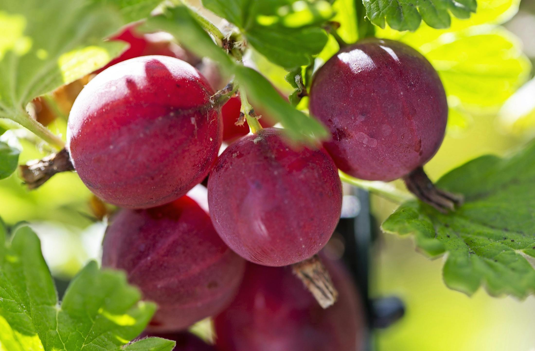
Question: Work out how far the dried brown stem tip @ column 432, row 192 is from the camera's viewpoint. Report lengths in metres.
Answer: roughly 0.093m

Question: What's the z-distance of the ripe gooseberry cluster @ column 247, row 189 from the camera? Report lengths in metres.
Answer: roughly 0.077m

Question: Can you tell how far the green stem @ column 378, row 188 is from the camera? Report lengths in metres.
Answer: roughly 0.102m

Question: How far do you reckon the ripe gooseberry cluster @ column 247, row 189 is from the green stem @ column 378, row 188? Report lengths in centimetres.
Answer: roughly 3.1cm

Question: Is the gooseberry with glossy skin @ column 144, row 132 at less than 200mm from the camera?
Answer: yep

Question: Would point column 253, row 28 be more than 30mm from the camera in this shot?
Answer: yep

